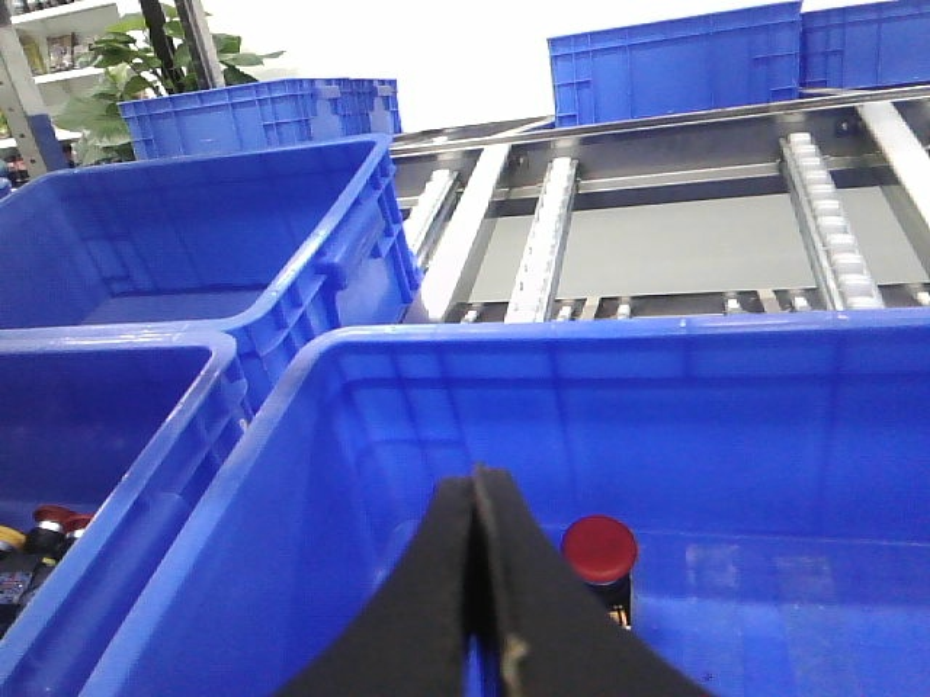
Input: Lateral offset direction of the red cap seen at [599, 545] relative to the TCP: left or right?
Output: Right.
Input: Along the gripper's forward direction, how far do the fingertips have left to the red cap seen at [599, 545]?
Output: About 20.0 centimetres.
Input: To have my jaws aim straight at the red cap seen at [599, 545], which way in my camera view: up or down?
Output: Down.
